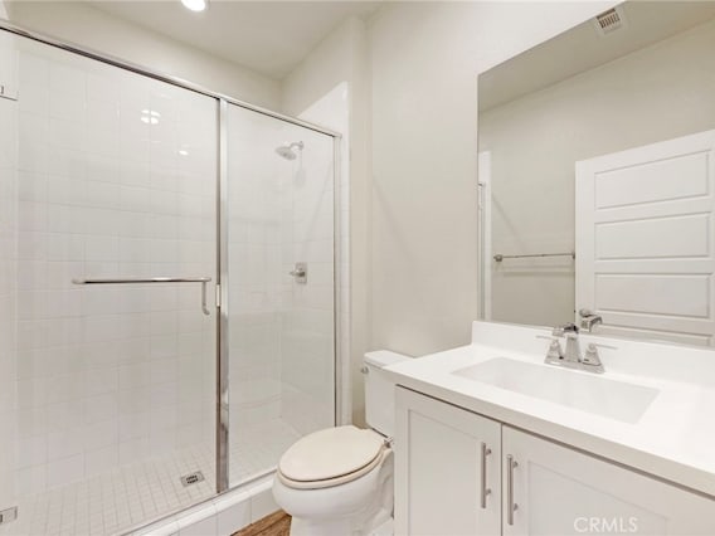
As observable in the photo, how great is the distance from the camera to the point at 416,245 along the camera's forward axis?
66.2 inches

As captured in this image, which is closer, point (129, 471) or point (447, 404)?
point (447, 404)

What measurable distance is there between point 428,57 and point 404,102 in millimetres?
220

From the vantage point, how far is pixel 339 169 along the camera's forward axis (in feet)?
6.58

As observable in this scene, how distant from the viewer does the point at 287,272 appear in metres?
2.18

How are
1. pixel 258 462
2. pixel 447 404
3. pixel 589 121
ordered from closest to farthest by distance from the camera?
pixel 447 404, pixel 589 121, pixel 258 462

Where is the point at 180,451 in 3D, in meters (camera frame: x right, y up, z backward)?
(-1.06, -1.10, -2.01)

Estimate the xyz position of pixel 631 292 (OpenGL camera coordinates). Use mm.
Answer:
(838, -75, -1050)

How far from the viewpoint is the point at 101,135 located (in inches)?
72.0

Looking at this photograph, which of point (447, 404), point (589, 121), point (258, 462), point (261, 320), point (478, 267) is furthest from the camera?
point (261, 320)

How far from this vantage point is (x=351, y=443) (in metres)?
1.33

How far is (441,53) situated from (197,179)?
1.57 metres

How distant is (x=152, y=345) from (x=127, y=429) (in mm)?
472

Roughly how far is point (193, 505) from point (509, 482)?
136cm

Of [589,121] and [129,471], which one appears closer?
[589,121]

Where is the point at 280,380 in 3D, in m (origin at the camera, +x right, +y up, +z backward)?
(-0.51, -0.74, -2.21)

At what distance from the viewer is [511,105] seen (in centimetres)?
134

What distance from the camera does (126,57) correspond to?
194 cm

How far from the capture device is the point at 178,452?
1.99m

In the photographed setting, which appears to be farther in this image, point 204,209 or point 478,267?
point 204,209

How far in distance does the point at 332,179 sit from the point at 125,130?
47.1 inches

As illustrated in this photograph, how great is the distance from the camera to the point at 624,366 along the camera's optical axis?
1016mm

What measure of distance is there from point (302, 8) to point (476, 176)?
139 centimetres
